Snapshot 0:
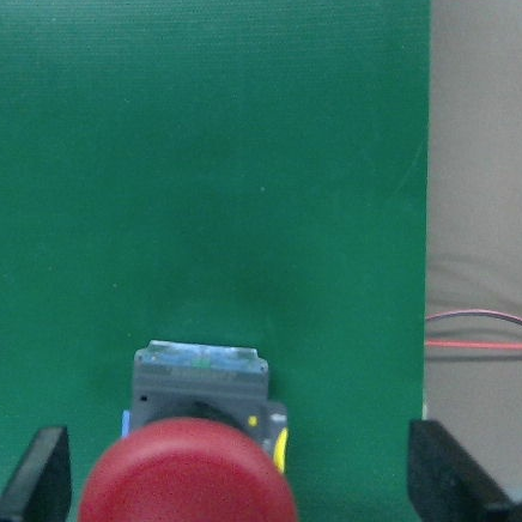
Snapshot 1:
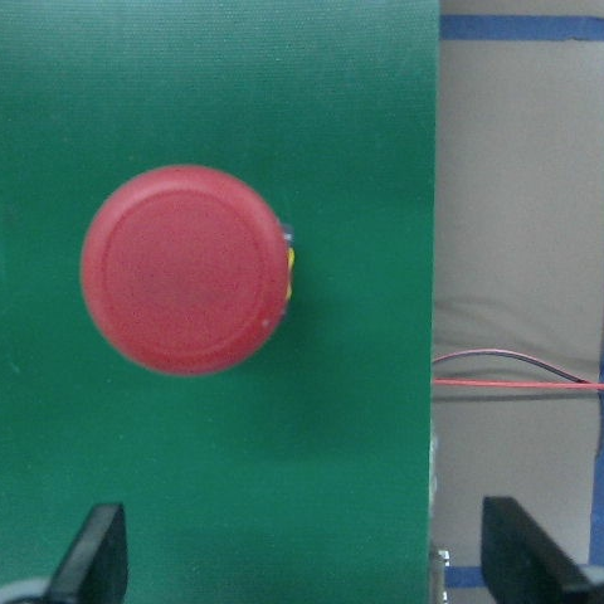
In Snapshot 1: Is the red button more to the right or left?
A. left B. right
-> A
